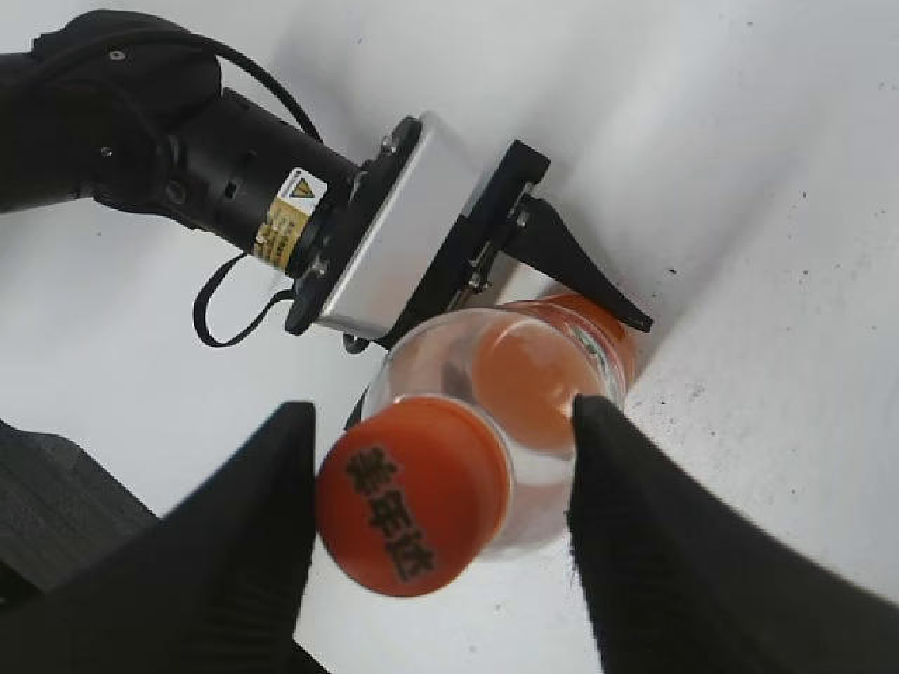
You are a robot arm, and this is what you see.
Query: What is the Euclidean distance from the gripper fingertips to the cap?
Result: 0.7 in
